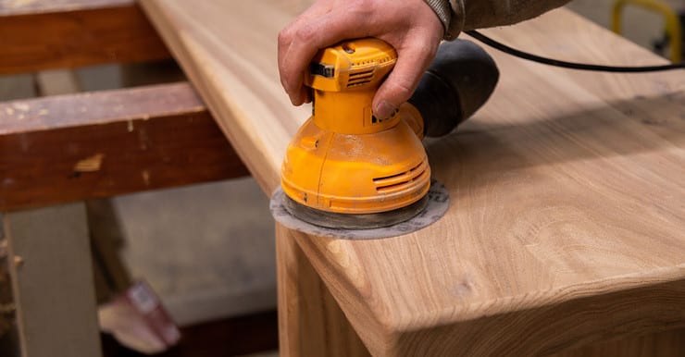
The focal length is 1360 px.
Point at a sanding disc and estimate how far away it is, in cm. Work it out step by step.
Position in the image: (395, 229)
Edges: (277, 220), (445, 211)
Apparent size = √((445 − 277)² + (220 − 211)²) = 168 px
Actual size ≈ 12.0 cm
Depth = focal length × actual size ÷ apparent size = 1360 × 12.0 ÷ 168 = 97.1 cm
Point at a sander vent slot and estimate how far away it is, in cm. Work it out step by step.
Position in the image: (400, 179)
Edges: (376, 189), (426, 167)
Apparent size = √((426 − 376)² + (189 − 167)²) = 55 px
Actual size ≈ 3.8 cm
Depth = focal length × actual size ÷ apparent size = 1360 × 3.8 ÷ 55 = 94.0 cm
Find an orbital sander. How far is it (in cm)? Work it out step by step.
Position in the image: (370, 145)
Edges: (291, 214), (470, 42)
Apparent size = √((470 − 291)² + (214 − 42)²) = 248 px
Actual size ≈ 17.3 cm
Depth = focal length × actual size ÷ apparent size = 1360 × 17.3 ÷ 248 = 94.9 cm
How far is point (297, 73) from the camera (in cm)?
92.5
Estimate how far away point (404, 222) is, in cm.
96.1
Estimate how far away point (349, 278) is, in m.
0.89
